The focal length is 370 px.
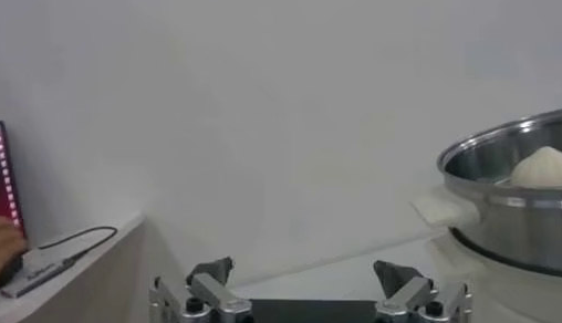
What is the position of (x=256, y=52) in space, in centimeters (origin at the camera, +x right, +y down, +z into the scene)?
(-4.4, -19.4, 65.8)

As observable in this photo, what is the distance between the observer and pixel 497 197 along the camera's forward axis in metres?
0.296

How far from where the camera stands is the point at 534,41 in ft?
2.000

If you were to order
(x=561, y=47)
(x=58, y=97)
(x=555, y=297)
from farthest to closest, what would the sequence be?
1. (x=58, y=97)
2. (x=561, y=47)
3. (x=555, y=297)

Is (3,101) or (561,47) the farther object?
(3,101)

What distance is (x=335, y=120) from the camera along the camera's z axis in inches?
26.33

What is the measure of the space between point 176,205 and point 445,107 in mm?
539

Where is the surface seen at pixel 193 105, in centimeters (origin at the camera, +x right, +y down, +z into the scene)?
(-16.3, -10.3, 68.4)

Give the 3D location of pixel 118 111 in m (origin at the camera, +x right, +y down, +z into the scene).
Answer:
(-0.306, -0.094, 0.697)

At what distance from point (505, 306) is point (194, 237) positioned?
55.7 cm

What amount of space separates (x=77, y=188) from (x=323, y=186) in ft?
1.596

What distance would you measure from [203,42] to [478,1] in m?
0.477

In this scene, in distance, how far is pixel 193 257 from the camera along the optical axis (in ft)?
2.430

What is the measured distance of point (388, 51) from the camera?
63.9cm

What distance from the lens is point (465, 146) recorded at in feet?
1.495

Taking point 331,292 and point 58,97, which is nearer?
point 331,292

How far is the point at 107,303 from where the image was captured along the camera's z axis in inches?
30.42

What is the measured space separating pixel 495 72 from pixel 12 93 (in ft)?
2.909

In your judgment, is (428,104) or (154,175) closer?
(428,104)

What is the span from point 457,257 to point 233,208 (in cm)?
44.7

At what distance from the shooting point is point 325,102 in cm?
66.4

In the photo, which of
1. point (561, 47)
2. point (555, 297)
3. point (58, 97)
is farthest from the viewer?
point (58, 97)

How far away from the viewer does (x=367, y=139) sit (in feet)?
2.199
